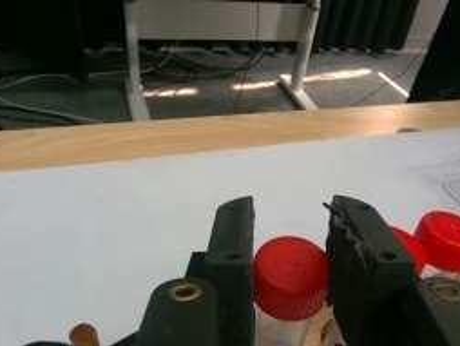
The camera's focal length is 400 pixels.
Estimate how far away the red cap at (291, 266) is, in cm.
9.9
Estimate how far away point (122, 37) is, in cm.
199.6
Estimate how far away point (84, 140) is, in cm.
39.4
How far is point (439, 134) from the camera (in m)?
0.466
